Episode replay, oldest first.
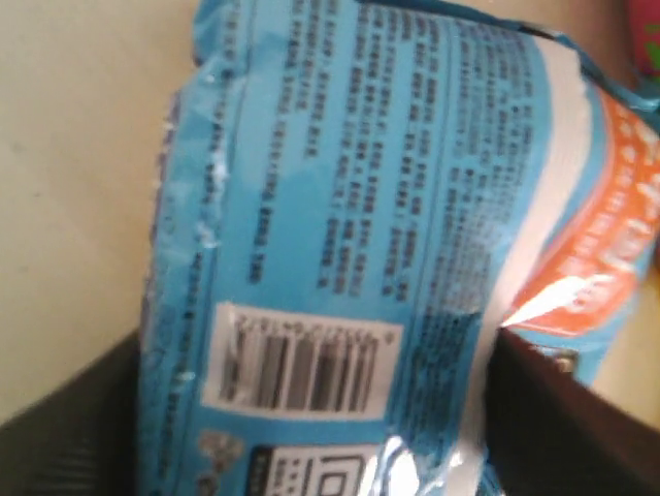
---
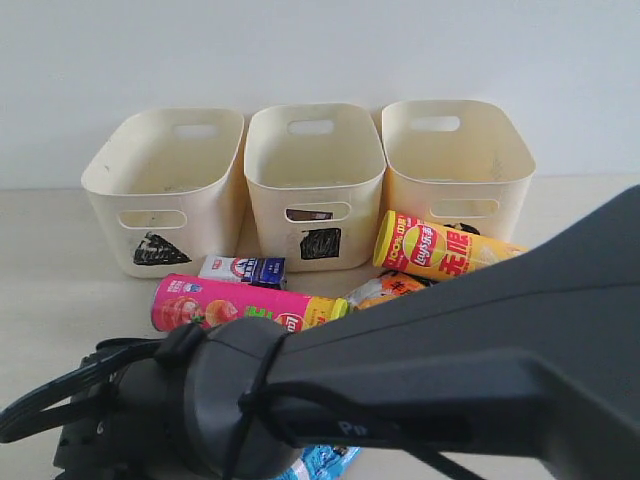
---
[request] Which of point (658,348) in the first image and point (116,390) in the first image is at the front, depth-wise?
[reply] point (116,390) in the first image
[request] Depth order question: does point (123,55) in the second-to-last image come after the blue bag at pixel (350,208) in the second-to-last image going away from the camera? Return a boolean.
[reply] True
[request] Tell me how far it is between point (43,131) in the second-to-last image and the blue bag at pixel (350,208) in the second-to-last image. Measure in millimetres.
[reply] 68
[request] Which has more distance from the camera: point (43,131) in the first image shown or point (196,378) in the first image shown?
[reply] point (43,131) in the first image shown
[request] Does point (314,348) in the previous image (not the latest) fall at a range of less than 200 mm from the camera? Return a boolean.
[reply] True
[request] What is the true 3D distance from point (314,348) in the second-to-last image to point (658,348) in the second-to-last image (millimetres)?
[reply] 172
